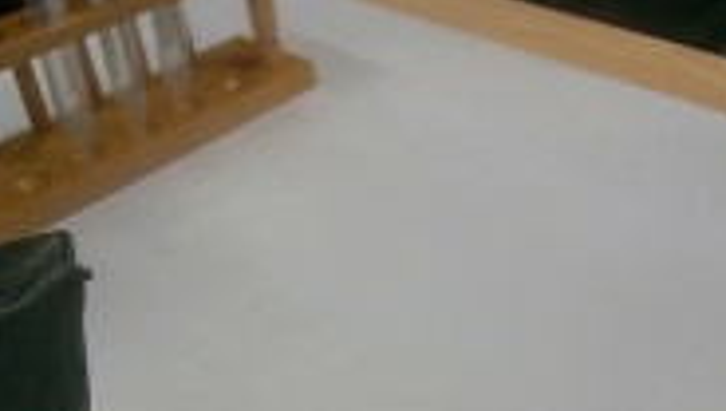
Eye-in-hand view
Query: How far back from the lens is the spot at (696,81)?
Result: 49.1 centimetres.
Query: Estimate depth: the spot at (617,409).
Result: 27.8 centimetres.
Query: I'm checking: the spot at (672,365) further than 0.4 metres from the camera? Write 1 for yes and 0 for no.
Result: 0
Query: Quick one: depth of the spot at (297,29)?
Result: 55.9 centimetres.
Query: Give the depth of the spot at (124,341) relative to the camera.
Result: 33.2 centimetres.
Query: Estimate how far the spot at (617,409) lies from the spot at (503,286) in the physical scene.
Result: 7.3 centimetres.
